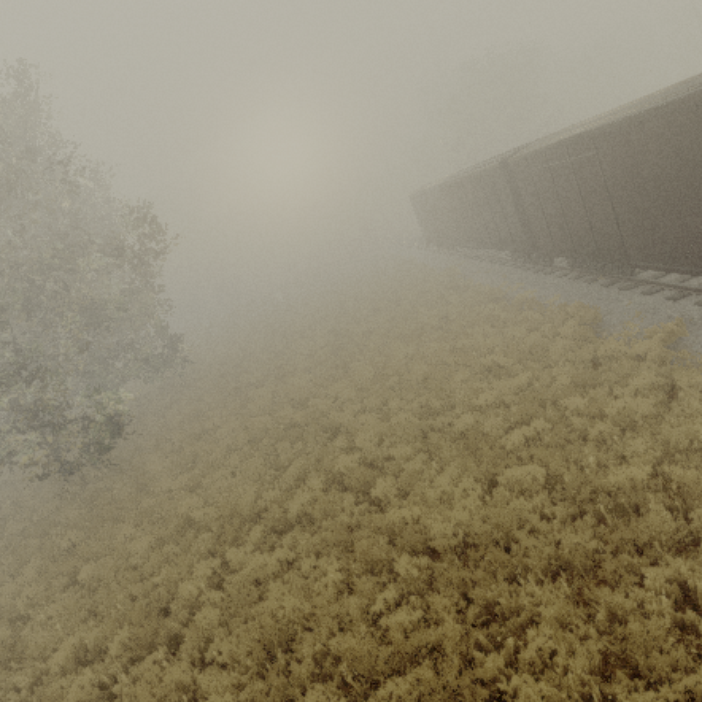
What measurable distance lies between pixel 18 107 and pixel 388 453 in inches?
686

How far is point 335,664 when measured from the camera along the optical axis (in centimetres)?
748

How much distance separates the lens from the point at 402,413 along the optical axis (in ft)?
43.9

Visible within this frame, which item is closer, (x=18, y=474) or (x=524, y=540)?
(x=524, y=540)

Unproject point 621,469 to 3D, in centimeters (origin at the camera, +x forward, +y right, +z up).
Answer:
(845, 436, -187)

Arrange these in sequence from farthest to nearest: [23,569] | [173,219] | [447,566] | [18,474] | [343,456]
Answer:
[173,219] → [18,474] → [23,569] → [343,456] → [447,566]

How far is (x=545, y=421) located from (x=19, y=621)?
41.9 ft

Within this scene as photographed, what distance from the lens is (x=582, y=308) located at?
1528cm

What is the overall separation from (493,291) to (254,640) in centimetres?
1642

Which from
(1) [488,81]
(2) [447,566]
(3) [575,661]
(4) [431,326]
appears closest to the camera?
(3) [575,661]

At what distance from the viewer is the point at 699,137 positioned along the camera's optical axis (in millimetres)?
9375

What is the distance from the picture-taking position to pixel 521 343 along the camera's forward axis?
15539 millimetres

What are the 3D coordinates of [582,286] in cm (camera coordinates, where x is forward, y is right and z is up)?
(1717, 777, 223)

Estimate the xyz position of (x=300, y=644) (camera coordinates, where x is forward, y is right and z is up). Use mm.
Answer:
(7627, -728, -4185)

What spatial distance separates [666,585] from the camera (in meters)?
6.45

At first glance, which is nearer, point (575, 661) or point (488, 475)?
point (575, 661)

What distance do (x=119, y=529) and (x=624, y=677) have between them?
12064 mm

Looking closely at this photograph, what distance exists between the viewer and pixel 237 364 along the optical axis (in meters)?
28.0

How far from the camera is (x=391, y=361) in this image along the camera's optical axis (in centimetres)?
1867

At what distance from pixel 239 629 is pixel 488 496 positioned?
4707mm

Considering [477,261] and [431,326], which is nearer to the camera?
[431,326]

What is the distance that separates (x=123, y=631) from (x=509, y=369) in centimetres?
1038
